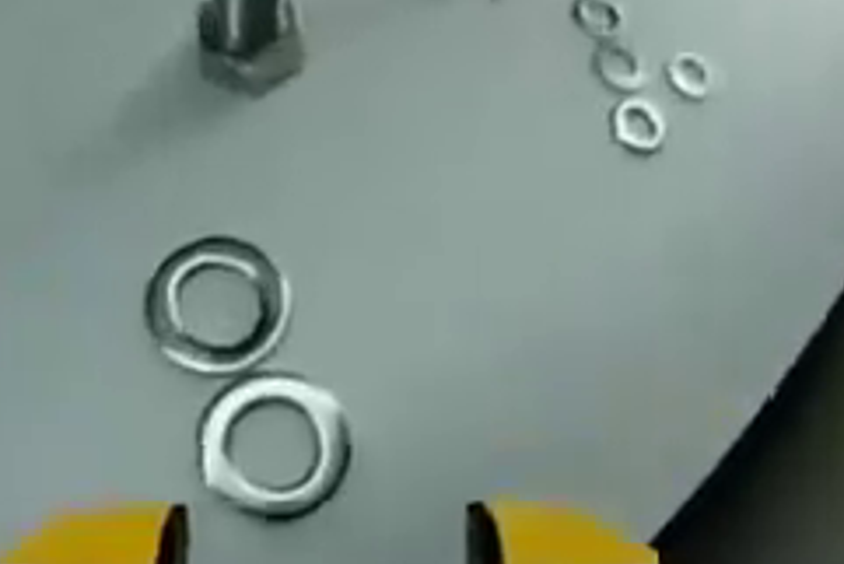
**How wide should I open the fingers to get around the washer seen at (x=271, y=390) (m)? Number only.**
0.036

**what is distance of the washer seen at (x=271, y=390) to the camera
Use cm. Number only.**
17.8

